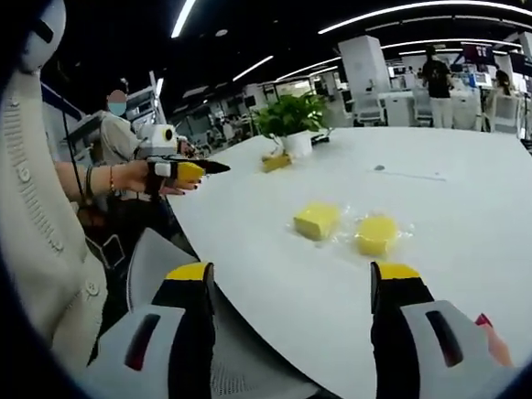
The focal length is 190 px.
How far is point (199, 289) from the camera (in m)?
0.073
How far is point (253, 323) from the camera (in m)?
0.257
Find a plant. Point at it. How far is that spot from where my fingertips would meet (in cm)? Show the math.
Where the fingertips would meet: pixel (307, 259), depth ≈ 12.8 cm
Plant: pixel (293, 114), depth ≈ 87.1 cm
Forward = object depth - fingertip depth = 87.1 - 12.8 = 74.3 cm
Right of the fingertips ≈ -0.2 cm
Down from the fingertips ≈ -36.4 cm
Distance = sqrt(forward^2 + right^2 + down^2) = sqrt(74.3^2 + (-0.2)^2 + (-36.4)^2) = 82.7 cm
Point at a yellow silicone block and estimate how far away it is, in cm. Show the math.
Position in the image: (315, 223)
Opposite edges: (294, 221), (338, 221)
Span in pixels = 338 - 294 = 44 px
True span ≈ 10.2 cm
Depth = focal length * true span / span in pixels = 190 * 10.2 / 44 = 44.0 cm
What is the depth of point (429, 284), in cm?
21.9
